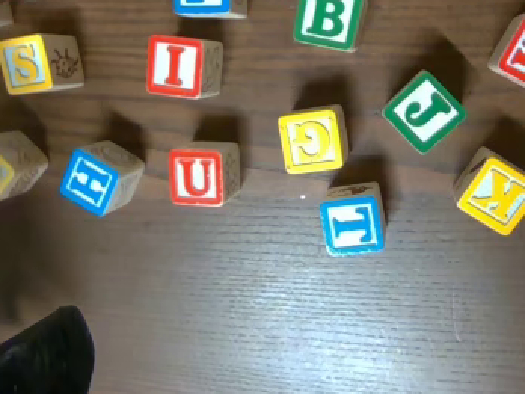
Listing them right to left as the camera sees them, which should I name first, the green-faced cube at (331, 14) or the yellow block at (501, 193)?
The yellow block
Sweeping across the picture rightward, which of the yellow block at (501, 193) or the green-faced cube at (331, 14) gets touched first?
The green-faced cube
